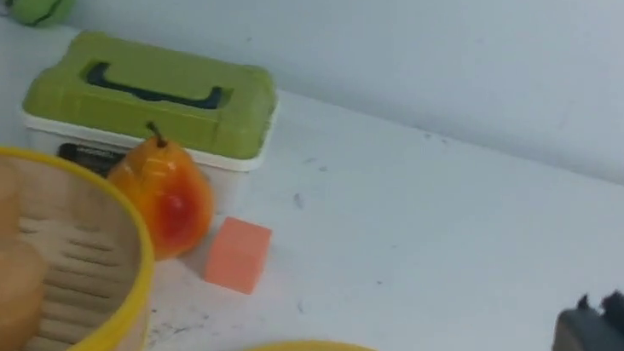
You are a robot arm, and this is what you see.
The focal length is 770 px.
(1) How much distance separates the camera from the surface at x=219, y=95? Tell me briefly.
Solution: The range from the camera to the surface at x=219, y=95 is 603 mm.
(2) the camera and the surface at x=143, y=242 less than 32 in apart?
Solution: yes
